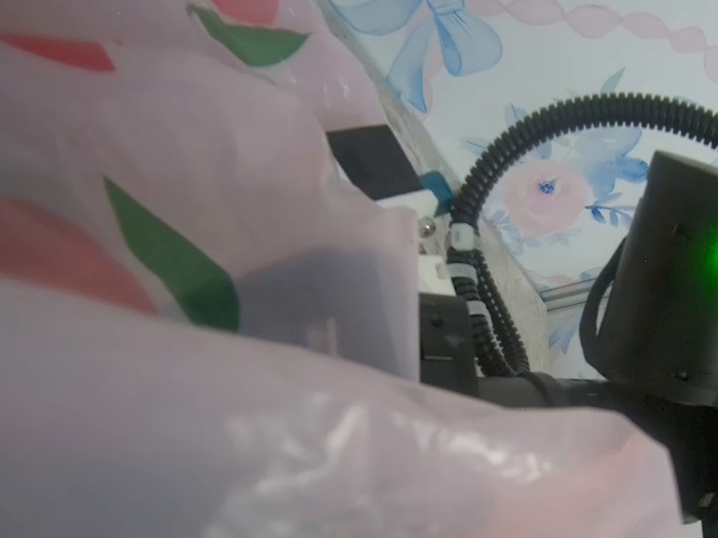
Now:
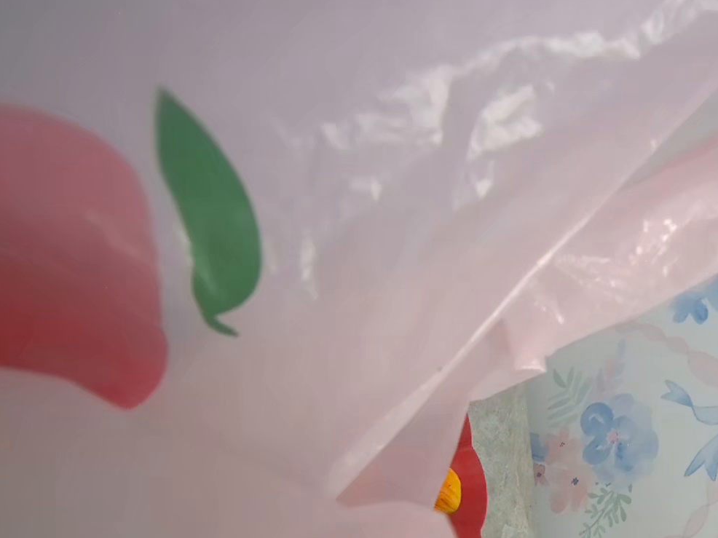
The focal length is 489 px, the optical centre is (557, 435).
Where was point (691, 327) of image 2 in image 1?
out of view
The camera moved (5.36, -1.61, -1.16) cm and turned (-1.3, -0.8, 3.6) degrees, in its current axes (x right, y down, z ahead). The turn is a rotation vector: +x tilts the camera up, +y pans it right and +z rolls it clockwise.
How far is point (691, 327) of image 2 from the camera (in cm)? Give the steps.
Match in image 1: out of view, so can't triangulate
Depth by eye ≈ 84.0 cm
